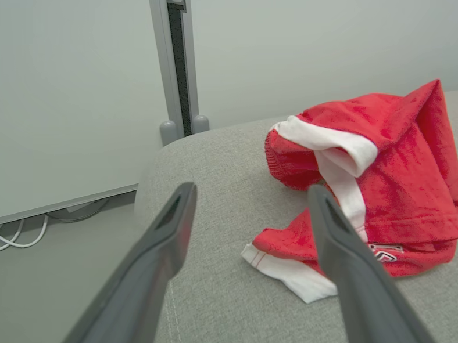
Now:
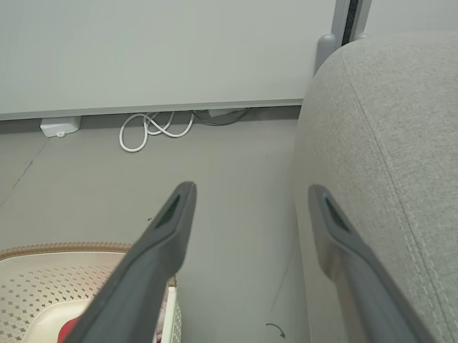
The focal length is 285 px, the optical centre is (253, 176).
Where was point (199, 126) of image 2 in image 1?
[55, 226]
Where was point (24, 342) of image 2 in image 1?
out of view
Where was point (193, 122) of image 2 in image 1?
[48, 224]
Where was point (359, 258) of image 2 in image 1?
on the gripper
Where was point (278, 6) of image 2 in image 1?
[108, 105]
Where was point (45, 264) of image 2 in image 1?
out of view
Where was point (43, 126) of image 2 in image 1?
out of view
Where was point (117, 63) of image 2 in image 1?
out of view
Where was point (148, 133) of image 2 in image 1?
out of view
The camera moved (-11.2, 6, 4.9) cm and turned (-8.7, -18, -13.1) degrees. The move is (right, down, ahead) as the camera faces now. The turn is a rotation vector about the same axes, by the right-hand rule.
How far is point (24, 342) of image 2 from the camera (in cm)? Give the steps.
Same point in image 1: out of view, so can't triangulate
Depth ≈ 41.8 cm
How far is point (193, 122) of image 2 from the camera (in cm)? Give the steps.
Same point in image 1: (48, 224)
Lens distortion: too large to triangulate
Depth ≈ 80.8 cm
